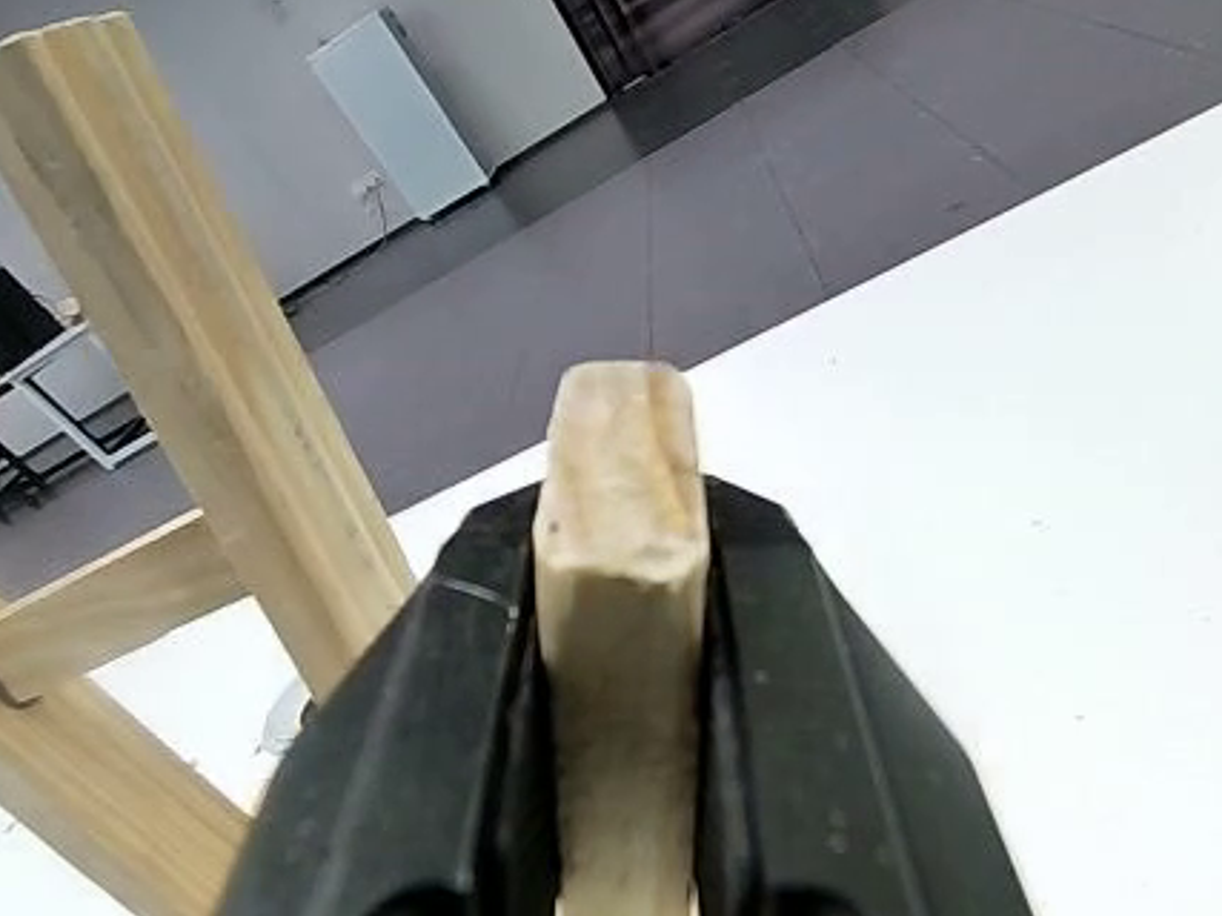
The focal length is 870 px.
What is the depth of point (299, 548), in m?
0.17
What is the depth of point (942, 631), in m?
0.25
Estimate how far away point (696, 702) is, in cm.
7.0
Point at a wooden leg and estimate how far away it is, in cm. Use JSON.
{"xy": [190, 379], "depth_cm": 16.1}
